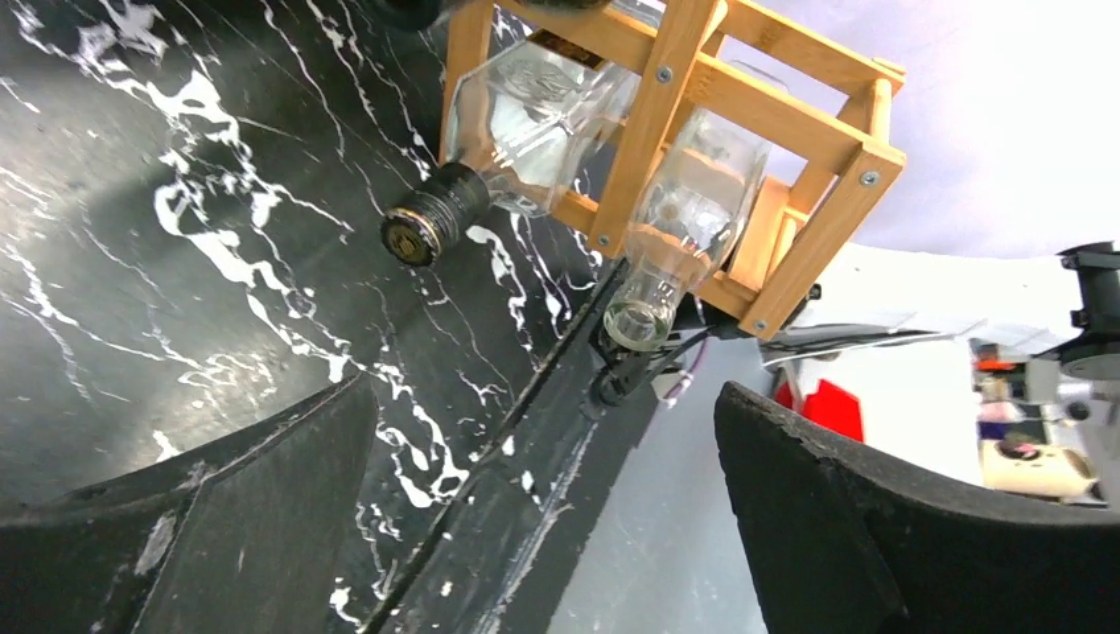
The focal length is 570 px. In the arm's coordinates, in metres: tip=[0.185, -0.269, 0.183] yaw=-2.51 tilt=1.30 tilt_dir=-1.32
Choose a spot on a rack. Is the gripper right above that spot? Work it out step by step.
Rack: at (756, 284)
Spot straight below the gripper: (242, 416)
Error right in the picture ≈ 0.205 m
Error up in the picture ≈ 0.080 m
Picture right, in the arm's axes = (cos(yaw), sin(yaw)) = (cos(-2.51), sin(-2.51)) = (-0.807, -0.590)
Picture up, in the arm's axes = (-sin(yaw), cos(yaw)) = (0.590, -0.807)
Move = error right × picture right + error up × picture up = 0.205 × (-0.807, -0.590) + 0.080 × (0.590, -0.807) = (-0.118, -0.186) m
Target = tip + move = (0.185, -0.269) + (-0.118, -0.186) = (0.067, -0.455) m
Length of the move = √((-0.118)² + (-0.186)²) = 0.220 m
Lined up (within 0.02 m)? 0.220 ≥ 0.02, so no
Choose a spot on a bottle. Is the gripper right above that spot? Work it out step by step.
Bottle: at (686, 225)
Spot straight below the gripper: (242, 416)
Error right in the picture ≈ 0.131 m
Error up in the picture ≈ 0.095 m
Picture right, in the arm's axes = (cos(yaw), sin(yaw)) = (cos(-2.51), sin(-2.51)) = (-0.807, -0.590)
Picture up, in the arm's axes = (-sin(yaw), cos(yaw)) = (0.590, -0.807)
Move = error right × picture right + error up × picture up = 0.131 × (-0.807, -0.590) + 0.095 × (0.590, -0.807) = (-0.050, -0.154) m
Target = tip + move = (0.185, -0.269) + (-0.050, -0.154) = (0.135, -0.423) m
Length of the move = √((-0.050)² + (-0.154)²) = 0.162 m
Lined up (within 0.02 m)? 0.162 ≥ 0.02, so no
